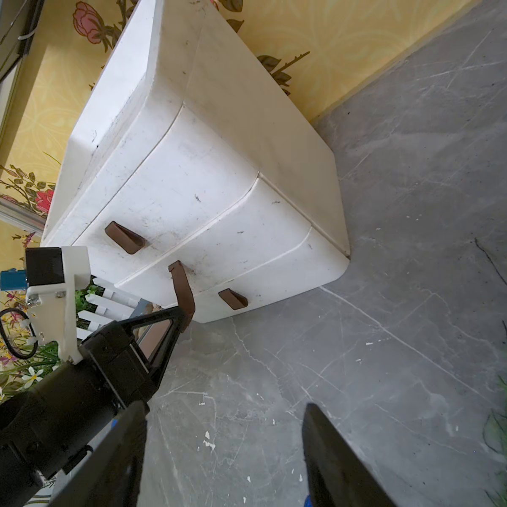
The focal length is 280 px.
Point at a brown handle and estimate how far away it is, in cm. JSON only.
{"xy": [126, 238], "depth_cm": 27.9}
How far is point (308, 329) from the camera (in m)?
0.31
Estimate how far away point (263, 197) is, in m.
0.23
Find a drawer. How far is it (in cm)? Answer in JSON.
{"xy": [309, 266], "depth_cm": 30.0}
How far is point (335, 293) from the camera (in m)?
0.31
